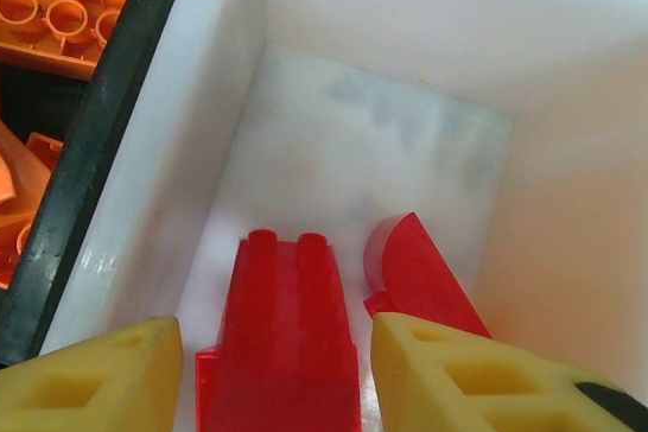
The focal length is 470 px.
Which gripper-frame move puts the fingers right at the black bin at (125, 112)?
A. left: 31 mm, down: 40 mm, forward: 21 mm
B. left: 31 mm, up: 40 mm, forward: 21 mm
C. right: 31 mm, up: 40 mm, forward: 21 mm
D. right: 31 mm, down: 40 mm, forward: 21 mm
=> B
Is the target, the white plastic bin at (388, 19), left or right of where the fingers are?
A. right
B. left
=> A
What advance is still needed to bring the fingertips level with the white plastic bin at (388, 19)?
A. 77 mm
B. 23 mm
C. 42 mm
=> A
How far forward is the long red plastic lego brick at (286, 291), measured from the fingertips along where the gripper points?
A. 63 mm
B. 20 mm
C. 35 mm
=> B
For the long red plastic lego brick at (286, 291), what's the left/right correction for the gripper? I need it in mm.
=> right: 3 mm
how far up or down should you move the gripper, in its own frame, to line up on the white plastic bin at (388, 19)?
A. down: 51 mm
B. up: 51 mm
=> B
